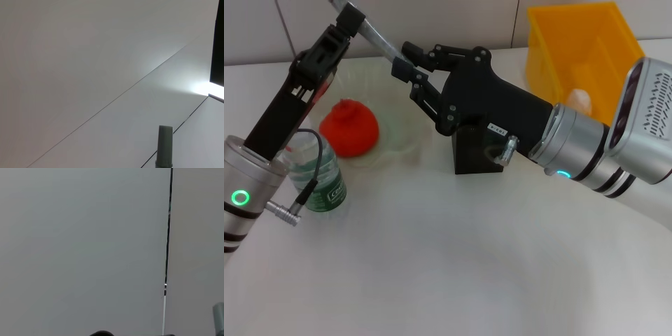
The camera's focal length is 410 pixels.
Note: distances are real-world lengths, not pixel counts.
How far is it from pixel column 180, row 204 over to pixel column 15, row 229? 35.5 centimetres
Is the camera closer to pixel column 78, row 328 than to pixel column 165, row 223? Yes
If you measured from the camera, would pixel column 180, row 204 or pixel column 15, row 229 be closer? Pixel column 15, row 229
